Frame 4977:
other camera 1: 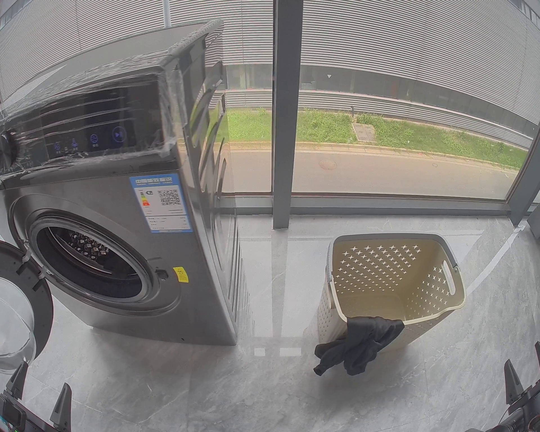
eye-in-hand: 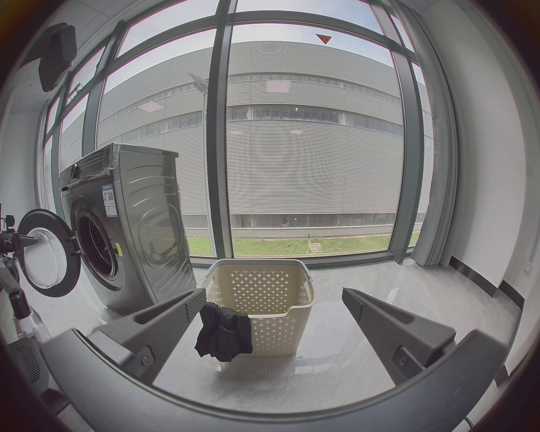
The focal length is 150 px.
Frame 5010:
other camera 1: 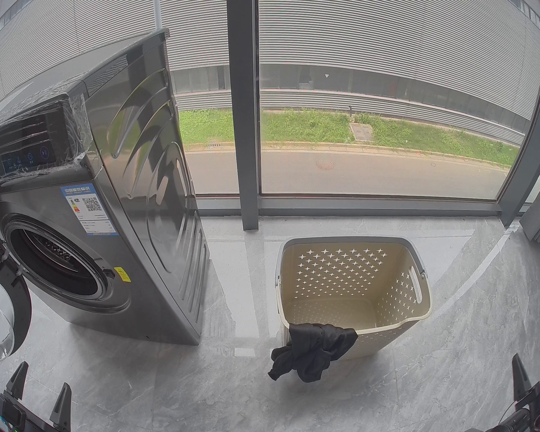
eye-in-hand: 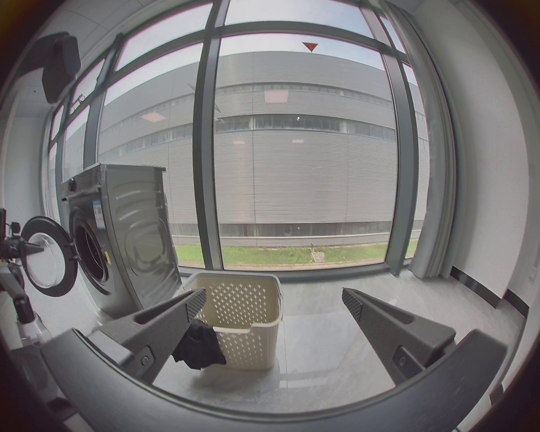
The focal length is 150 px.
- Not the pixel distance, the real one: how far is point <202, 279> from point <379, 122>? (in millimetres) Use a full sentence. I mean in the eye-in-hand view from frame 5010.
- A string stretched from point <202, 279> to point <379, 122> would measure 1483 millimetres.
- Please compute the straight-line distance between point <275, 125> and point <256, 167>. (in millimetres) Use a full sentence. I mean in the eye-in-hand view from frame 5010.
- Point <275, 125> and point <256, 167> are 292 millimetres apart.
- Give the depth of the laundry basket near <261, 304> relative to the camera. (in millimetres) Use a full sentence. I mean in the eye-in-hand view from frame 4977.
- Relative to the camera, the laundry basket near <261, 304> sits at a depth of 659 millimetres.
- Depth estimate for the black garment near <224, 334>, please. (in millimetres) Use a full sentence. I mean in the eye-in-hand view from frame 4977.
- The distance between the lens and the black garment near <224, 334> is 335 millimetres.
